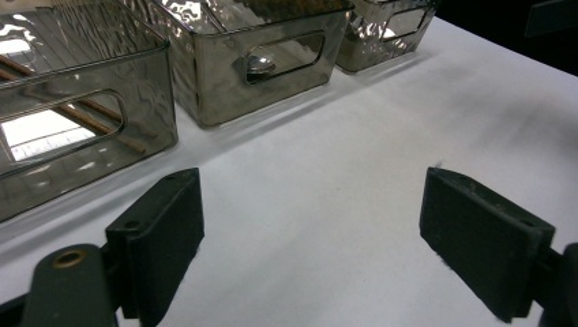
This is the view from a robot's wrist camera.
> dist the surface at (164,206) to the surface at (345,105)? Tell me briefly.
About 241 mm, straight-line.
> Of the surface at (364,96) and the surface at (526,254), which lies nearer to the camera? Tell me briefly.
The closer one is the surface at (526,254).
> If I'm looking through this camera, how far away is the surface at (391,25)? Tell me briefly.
Around 314 mm.
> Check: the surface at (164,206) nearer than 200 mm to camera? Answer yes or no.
Yes
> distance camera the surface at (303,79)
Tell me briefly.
Close to 270 mm.
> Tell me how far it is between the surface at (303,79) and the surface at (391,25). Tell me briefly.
The distance is about 128 mm.
